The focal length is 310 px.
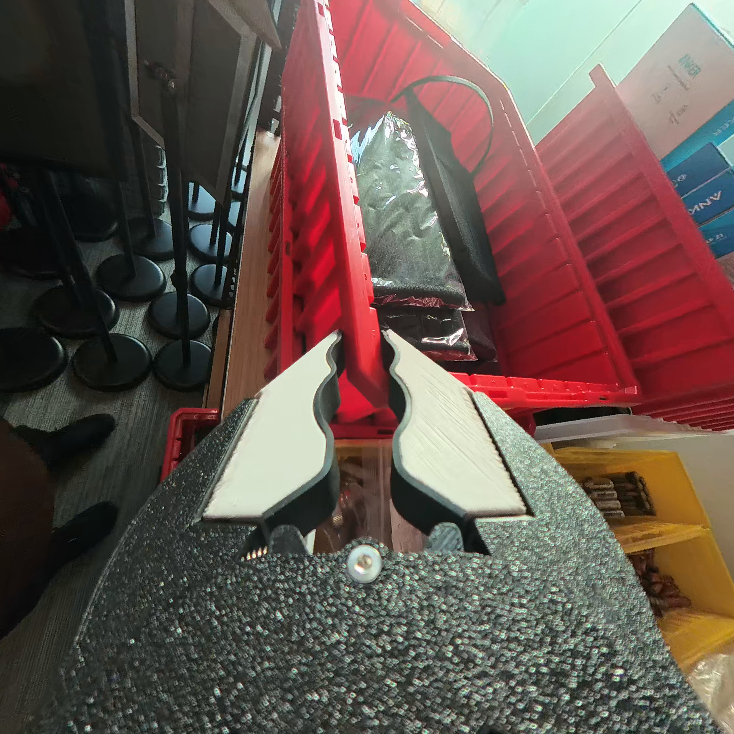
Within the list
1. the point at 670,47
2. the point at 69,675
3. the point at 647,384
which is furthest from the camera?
the point at 670,47

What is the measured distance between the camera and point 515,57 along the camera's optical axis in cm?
102.3

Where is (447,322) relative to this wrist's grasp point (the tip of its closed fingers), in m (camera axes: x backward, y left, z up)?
(-0.103, -0.067, 0.023)

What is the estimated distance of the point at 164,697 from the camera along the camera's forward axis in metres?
0.04

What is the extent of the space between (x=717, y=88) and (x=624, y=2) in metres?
0.88

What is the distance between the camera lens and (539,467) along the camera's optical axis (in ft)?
0.24

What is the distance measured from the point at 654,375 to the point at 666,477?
1.057 feet

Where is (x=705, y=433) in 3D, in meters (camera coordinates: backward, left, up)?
(-0.361, -0.398, -0.078)

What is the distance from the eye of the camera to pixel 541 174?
13.07 inches

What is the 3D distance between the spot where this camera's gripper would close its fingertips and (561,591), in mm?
118

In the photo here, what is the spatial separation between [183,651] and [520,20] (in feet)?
5.36

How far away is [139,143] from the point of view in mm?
1078

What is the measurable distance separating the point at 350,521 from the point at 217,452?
0.16 meters

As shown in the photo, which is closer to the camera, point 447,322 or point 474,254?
point 447,322

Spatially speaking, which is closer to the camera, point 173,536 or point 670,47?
point 173,536

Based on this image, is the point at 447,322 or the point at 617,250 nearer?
the point at 447,322

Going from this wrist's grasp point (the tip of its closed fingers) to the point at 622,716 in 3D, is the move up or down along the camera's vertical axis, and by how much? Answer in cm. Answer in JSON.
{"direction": "down", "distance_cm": 5.7}

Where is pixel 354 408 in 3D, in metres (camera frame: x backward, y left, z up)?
(-0.188, 0.008, -0.025)

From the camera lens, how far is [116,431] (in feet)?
3.76

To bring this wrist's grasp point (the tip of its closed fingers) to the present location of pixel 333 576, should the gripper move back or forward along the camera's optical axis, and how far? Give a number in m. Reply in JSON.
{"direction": "back", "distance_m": 0.103}

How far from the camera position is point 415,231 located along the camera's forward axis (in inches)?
10.54

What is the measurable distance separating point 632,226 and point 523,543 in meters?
0.38

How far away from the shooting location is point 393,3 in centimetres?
30.5

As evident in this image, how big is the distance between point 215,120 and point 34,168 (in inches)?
12.14

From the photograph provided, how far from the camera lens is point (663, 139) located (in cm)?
30.5

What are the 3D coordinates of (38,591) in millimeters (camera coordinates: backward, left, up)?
(-429, 458, -312)

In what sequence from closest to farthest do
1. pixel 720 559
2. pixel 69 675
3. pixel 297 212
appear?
pixel 69 675
pixel 297 212
pixel 720 559
